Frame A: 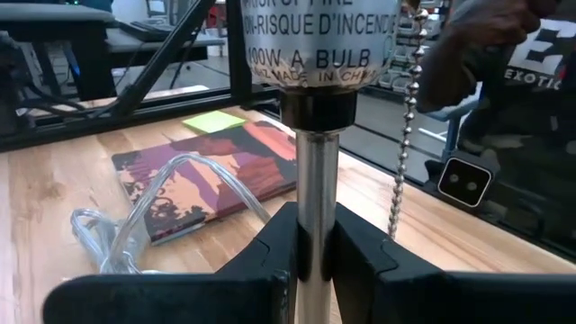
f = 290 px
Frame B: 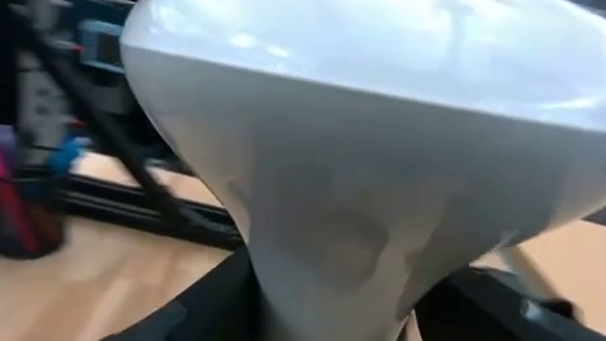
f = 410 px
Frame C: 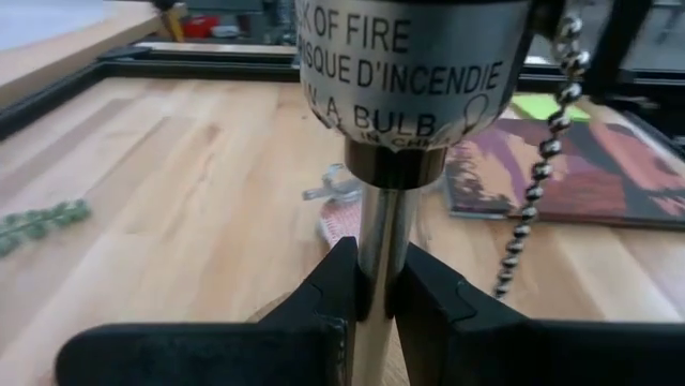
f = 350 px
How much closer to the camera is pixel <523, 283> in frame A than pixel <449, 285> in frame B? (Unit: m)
0.048 m
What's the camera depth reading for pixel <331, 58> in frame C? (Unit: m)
approx. 0.061 m
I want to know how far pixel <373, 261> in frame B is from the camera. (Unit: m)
approx. 0.071 m
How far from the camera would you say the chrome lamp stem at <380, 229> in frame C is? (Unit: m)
approx. 0.077 m
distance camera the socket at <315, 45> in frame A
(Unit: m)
approx. 0.061 m
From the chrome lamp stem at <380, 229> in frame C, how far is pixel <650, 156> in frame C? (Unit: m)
approx. 0.401 m
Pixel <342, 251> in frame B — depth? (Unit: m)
approx. 0.071 m
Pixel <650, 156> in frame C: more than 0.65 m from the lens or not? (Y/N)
N
